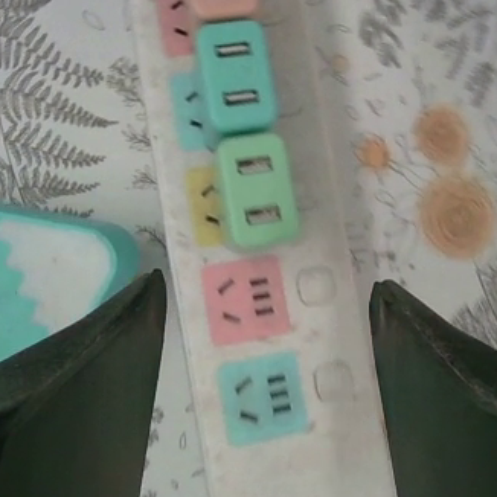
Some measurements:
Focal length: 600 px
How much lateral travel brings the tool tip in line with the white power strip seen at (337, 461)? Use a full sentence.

To be in line with the white power strip seen at (337, 461), the fingertips should slide 0.029 meters right.

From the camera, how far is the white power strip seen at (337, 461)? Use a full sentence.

Measured from the camera, the white power strip seen at (337, 461) is 0.254 meters away.

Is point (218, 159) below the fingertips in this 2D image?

No.

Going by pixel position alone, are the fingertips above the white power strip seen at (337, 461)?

Yes.

